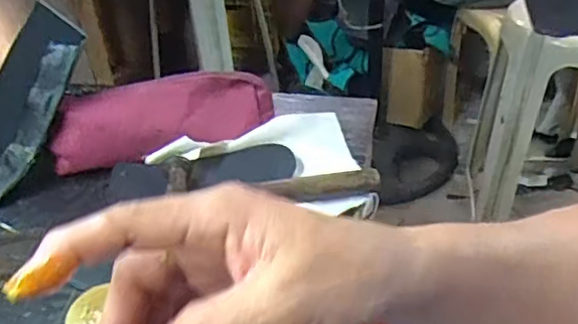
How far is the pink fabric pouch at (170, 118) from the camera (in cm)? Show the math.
Edge pixels: (51, 139), (272, 93)
Physical size ≈ 22.2 cm
Apparent size = √((272 − 51)² + (139 − 93)²) = 226 px
Focal length ≈ 600 px
Distance from the camera = focal length × physical size ÷ apparent size = 600 × 22.2 ÷ 226 = 58.9 cm
